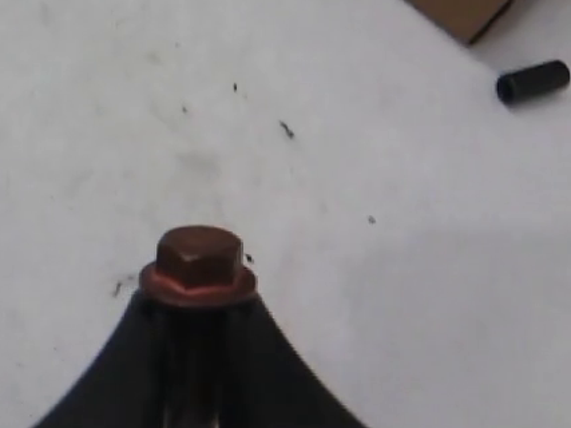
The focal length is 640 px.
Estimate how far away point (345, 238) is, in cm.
33.1
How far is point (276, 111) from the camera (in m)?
0.351
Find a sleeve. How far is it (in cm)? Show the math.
Pixel: (535, 80)
Edges: (496, 93), (570, 72)
Size in the image = √((570 − 496)² + (93 − 72)²) = 77 px
True size ≈ 4.2 cm
Distance from the camera = focal length × true size ÷ size in the image = 640 × 4.2 ÷ 77 = 34.9 cm
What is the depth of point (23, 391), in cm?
29.5
